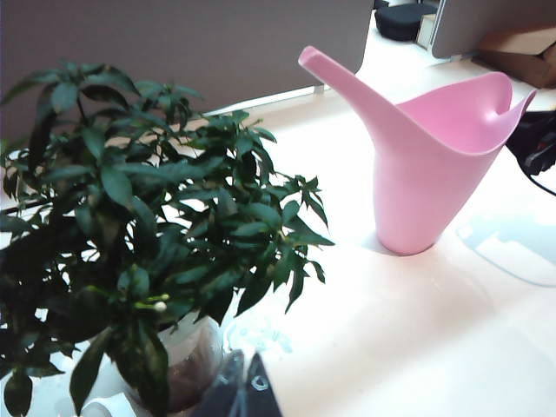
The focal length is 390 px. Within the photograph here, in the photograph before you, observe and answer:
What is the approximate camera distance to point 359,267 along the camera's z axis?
20.89 inches

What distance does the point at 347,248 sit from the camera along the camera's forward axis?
1.817 ft

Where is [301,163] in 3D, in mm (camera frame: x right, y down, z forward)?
(28, -81, 694)

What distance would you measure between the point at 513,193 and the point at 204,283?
627 millimetres

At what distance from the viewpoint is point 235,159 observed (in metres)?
0.221

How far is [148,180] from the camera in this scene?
0.553 ft

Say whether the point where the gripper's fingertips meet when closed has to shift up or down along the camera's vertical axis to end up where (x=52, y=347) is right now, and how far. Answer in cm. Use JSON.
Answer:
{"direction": "down", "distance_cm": 3.5}

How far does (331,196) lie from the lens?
631mm

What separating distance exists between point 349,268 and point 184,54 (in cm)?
46.8

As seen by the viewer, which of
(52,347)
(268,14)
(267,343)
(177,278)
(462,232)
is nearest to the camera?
(177,278)

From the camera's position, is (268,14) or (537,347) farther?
(268,14)

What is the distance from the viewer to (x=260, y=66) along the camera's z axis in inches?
30.52

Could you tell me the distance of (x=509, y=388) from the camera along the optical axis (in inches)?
16.38

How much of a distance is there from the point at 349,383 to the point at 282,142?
1.487ft

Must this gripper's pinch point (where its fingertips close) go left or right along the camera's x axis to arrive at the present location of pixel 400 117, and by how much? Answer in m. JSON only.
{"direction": "right", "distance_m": 0.114}

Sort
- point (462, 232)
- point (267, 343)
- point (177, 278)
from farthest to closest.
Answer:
point (462, 232), point (267, 343), point (177, 278)

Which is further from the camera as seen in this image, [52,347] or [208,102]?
[208,102]

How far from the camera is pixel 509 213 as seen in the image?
61.0 cm

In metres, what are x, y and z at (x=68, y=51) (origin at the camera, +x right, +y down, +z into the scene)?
(-0.333, -0.242, 0.607)

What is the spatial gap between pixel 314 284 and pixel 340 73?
0.271m

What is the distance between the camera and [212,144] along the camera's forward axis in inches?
8.69

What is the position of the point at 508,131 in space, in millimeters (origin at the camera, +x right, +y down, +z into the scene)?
(237, -83, 421)

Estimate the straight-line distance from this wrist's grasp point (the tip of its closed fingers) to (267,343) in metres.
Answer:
0.372

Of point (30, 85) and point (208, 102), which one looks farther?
point (208, 102)

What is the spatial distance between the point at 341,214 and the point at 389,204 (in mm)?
132

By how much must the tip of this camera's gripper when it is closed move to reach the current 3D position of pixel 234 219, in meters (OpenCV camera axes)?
(-0.016, -0.033, 0.097)

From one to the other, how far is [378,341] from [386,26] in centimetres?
96.4
